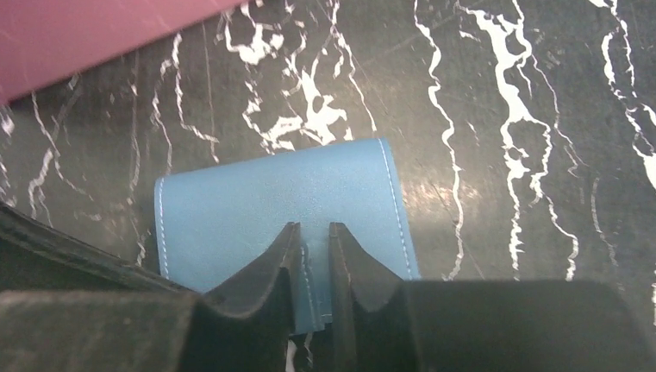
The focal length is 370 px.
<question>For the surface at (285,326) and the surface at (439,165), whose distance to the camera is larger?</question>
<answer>the surface at (439,165)</answer>
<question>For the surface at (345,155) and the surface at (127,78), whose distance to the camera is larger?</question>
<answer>the surface at (127,78)</answer>
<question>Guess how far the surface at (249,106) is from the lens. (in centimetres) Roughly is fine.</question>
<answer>roughly 19 cm</answer>
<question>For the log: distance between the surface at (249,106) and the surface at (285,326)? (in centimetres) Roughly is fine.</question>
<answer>roughly 12 cm</answer>
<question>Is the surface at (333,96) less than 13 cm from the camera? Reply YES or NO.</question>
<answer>NO</answer>
